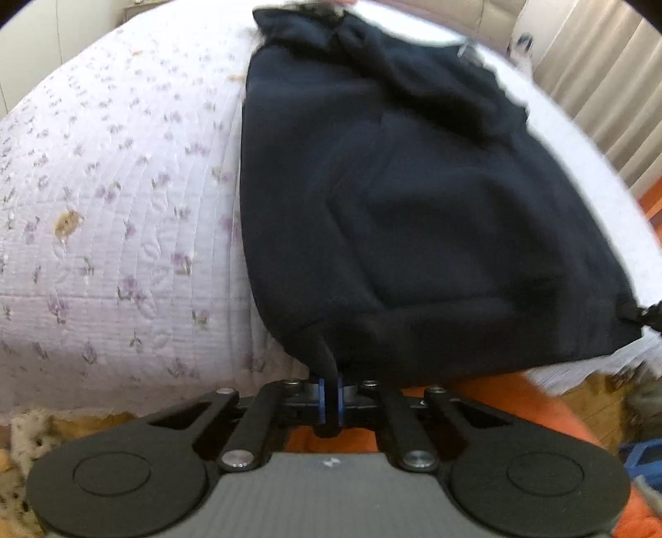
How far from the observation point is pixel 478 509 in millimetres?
42

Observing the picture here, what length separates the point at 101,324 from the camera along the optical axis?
14.3cm

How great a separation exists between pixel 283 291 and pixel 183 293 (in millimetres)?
62

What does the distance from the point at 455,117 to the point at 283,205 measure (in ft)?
0.75

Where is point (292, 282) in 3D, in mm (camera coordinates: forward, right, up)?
(152, -19, 5)

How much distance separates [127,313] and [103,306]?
17 millimetres

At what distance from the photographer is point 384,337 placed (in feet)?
0.51

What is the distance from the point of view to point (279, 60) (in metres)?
0.27

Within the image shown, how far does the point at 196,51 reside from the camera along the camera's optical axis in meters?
0.28

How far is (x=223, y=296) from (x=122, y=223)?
83mm

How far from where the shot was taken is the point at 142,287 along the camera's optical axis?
6.06 inches

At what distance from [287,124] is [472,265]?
0.17m

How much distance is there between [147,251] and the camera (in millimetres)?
159

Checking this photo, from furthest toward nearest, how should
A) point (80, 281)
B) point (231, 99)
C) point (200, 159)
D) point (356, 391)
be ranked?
point (231, 99) > point (200, 159) > point (80, 281) > point (356, 391)

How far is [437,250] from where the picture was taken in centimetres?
19.0

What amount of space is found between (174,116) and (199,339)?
190mm

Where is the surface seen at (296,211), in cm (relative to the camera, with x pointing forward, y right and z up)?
(17.2, -1.9, 4.6)

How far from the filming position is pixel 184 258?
0.17m

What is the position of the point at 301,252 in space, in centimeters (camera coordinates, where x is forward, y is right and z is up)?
(16.0, -1.5, 2.1)

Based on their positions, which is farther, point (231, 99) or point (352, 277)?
point (231, 99)

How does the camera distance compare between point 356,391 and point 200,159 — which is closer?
point 356,391

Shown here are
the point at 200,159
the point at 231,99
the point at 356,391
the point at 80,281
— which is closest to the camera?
the point at 356,391
